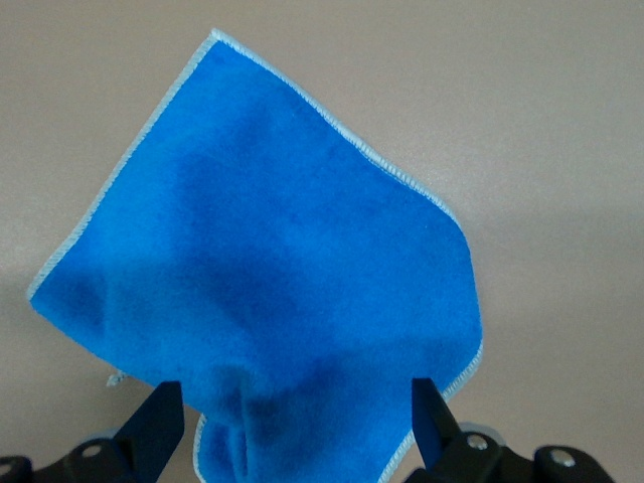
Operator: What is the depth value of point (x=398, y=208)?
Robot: 216 millimeters
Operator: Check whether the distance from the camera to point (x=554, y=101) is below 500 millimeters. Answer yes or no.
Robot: yes
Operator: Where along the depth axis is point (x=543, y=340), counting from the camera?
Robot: 231 millimeters
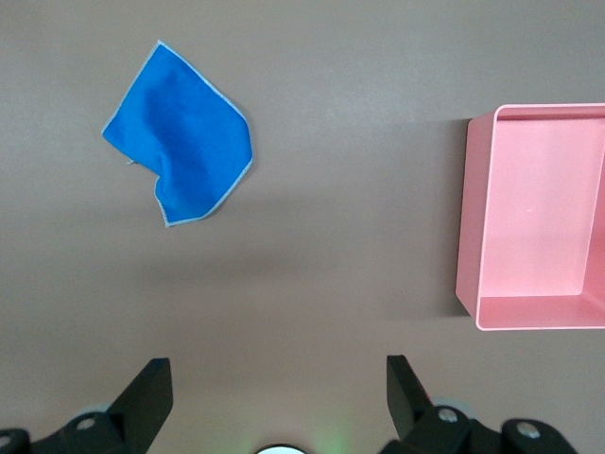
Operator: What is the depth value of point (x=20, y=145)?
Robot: 586 millimeters
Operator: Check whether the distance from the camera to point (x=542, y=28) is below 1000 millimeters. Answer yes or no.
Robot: yes
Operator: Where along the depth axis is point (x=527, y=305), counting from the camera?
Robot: 599 millimeters
